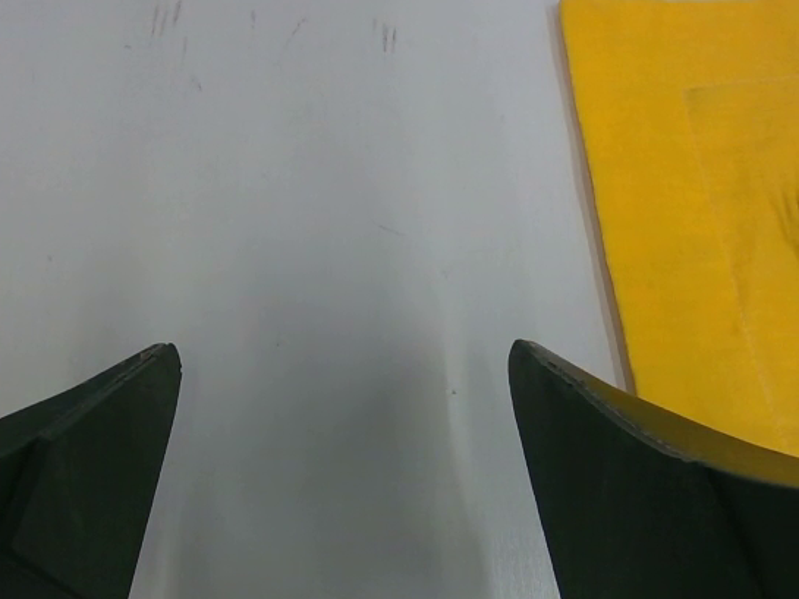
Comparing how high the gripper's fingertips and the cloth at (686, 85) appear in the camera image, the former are lower.
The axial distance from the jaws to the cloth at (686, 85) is 12.0 cm.
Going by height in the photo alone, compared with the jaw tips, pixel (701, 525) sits lower.
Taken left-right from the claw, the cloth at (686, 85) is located 13.3 cm right.
